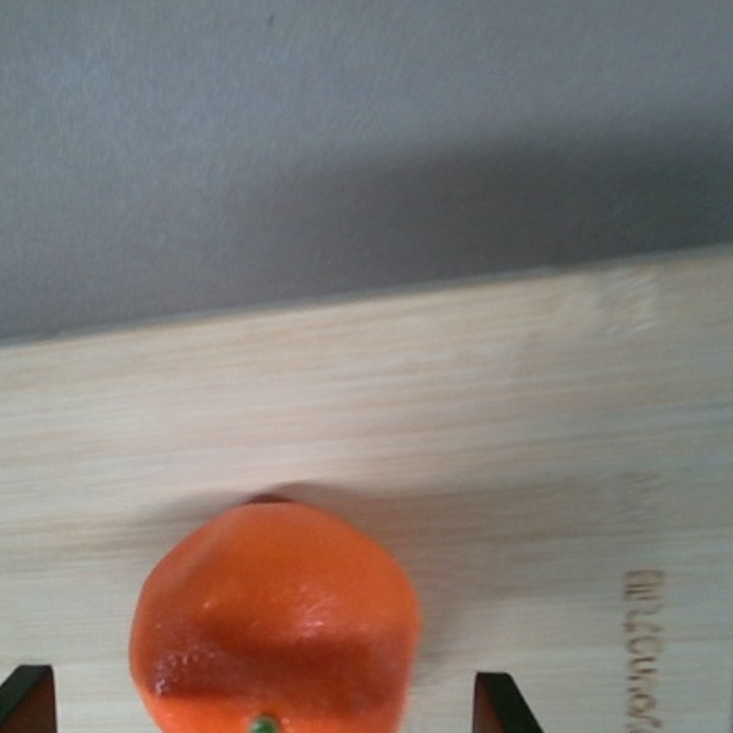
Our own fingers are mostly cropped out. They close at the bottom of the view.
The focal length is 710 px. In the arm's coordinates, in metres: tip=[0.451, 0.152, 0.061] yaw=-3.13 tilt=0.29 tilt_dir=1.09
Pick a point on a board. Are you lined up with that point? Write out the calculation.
Board: pixel (537, 435)
Spot straight below the gripper: (265, 710)
Gap right in the image ~ 0.065 m
Gap up in the image ~ 0.050 m
Image right, in the arm's axes = (cos(yaw), sin(yaw)) = (cos(-3.13), sin(-3.13)) = (-1.000, -0.012)
Image up, in the arm's axes = (-sin(yaw), cos(yaw)) = (0.012, -1.000)
Move = gap right * image right + gap up * image up = 0.065 * (-1.000, -0.012) + 0.050 * (0.012, -1.000) = (-0.064, -0.051) m
Goal = tip + move = (0.451, 0.152) + (-0.064, -0.051) = (0.387, 0.101) m
Length of the move = sqrt((-0.064)**2 + (-0.051)**2) = 0.082 m
Lined up (within 0.02 m)? 0.082 >= 0.02, so no
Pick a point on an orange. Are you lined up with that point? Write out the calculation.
Orange: pixel (273, 644)
Spot straight below the gripper: (265, 710)
Gap right in the image ~ 0.002 m
Gap up in the image ~ 0.017 m
Image right, in the arm's axes = (cos(yaw), sin(yaw)) = (cos(-3.13), sin(-3.13)) = (-1.000, -0.012)
Image up, in the arm's axes = (-sin(yaw), cos(yaw)) = (0.012, -1.000)
Move = gap right * image right + gap up * image up = 0.002 * (-1.000, -0.012) + 0.017 * (0.012, -1.000) = (-0.002, -0.017) m
Goal = tip + move = (0.451, 0.152) + (-0.002, -0.017) = (0.449, 0.135) m
Length of the move = sqrt((-0.002)**2 + (-0.017)**2) = 0.017 m
Lined up (within 0.02 m)? 0.017 < 0.02, so yes
